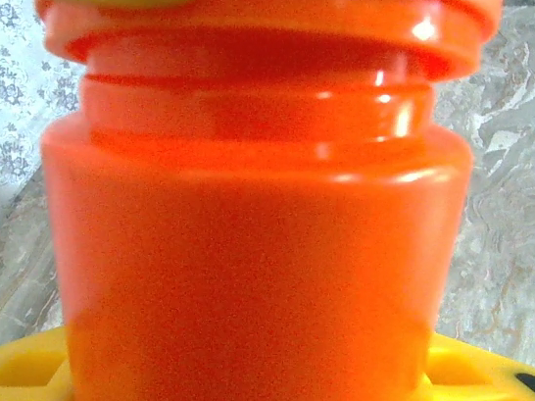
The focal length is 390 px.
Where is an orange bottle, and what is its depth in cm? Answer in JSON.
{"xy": [256, 179], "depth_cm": 4.1}
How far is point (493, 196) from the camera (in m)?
0.336
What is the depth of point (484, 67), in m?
0.425
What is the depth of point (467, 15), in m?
0.046
